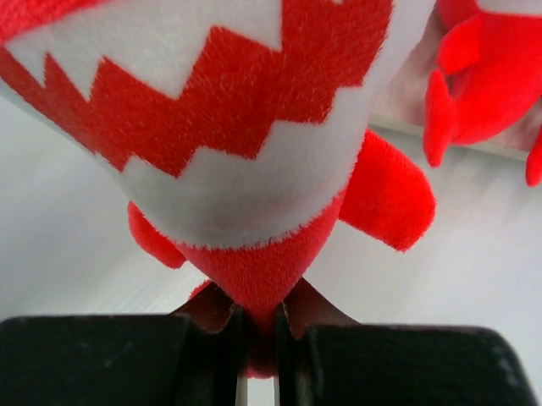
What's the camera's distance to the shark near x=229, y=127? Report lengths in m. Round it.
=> 0.06m from the camera.
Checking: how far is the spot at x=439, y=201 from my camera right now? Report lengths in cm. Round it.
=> The depth is 33cm.
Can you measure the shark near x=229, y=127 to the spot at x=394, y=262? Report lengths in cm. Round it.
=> Around 29cm, point to point.
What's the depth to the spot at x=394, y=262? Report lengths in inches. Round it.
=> Around 12in.
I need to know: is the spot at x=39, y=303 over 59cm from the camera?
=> no
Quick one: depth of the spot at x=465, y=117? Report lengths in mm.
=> Roughly 236mm.
